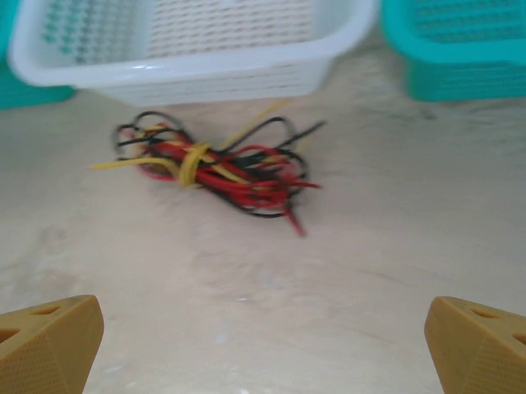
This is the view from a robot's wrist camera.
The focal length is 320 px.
[request] how much left or right till im lined up with the teal basket @ 463,47
A rough figure will do. Answer in a sentence.
[reply] My estimate is 11 centimeters right.
[request] Is the white basket @ 145,52 located on the left relative to the gripper in this image?
[reply] yes
[request] What's the approach distance from the fingertips to the teal basket @ 463,47? A rough figure will do. Tell me briefly.
[reply] About 12 centimeters, forward only.
